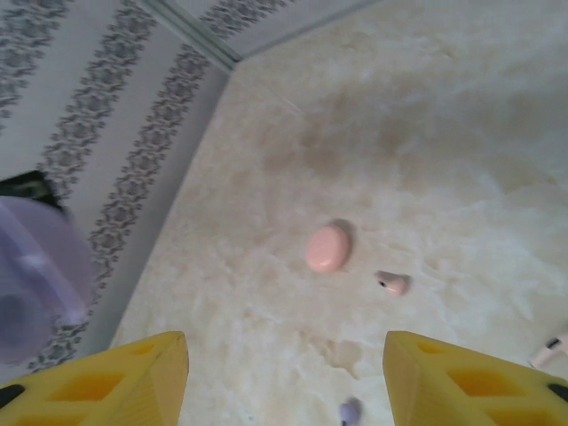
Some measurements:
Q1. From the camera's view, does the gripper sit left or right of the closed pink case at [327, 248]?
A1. left

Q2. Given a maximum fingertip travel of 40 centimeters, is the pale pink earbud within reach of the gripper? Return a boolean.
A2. True

